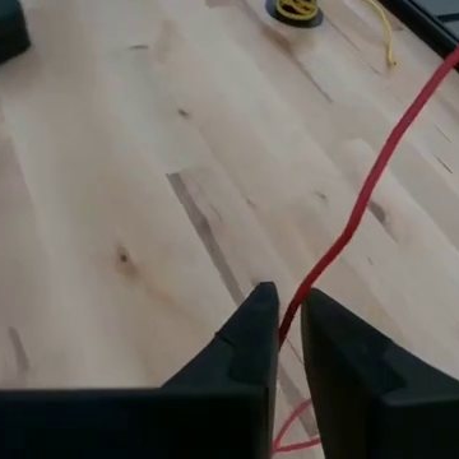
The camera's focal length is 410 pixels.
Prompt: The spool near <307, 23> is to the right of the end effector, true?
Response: Yes

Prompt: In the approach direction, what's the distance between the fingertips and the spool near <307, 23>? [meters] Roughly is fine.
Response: The spool near <307, 23> is 0.42m ahead.

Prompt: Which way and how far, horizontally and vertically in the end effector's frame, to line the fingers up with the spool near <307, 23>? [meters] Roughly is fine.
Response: Move 0.05m to the right and 0.11m up.

